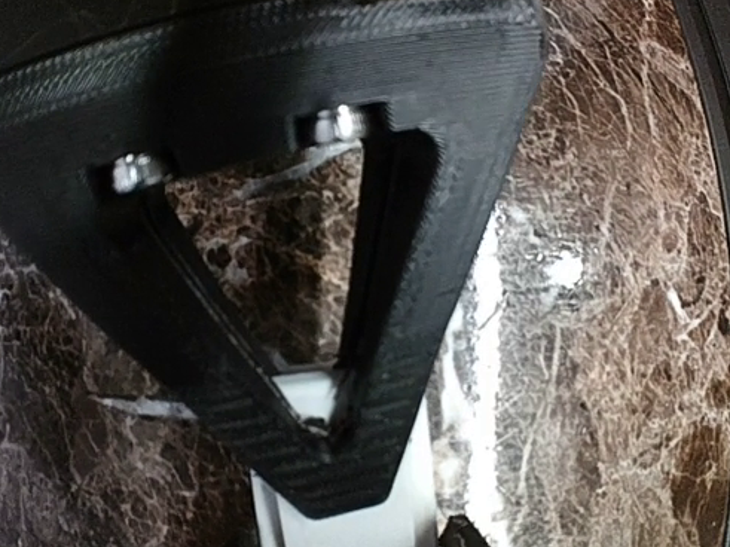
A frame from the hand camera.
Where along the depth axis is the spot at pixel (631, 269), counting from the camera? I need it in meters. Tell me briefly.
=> Approximately 0.131 meters.
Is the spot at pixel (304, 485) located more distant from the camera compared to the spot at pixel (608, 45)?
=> no
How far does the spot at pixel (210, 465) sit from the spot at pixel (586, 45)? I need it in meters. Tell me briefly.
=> About 0.166 meters apart.
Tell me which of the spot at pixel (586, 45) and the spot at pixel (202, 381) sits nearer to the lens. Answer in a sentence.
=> That's the spot at pixel (202, 381).
